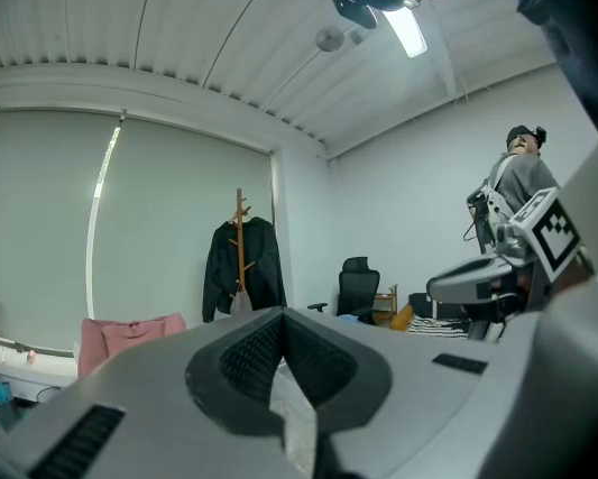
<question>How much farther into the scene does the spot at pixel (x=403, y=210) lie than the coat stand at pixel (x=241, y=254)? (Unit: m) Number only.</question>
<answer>0.83</answer>
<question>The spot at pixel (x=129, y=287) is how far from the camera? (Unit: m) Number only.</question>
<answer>0.96</answer>
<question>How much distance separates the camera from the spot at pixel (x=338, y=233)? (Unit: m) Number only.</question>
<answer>2.59</answer>
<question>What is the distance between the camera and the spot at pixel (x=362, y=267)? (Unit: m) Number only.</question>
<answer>1.80</answer>
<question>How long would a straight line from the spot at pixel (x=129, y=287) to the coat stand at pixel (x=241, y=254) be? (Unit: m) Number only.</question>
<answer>1.00</answer>
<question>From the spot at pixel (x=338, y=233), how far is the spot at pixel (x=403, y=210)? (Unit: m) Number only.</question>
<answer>0.98</answer>
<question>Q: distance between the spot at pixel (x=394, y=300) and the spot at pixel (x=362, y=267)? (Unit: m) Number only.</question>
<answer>0.63</answer>
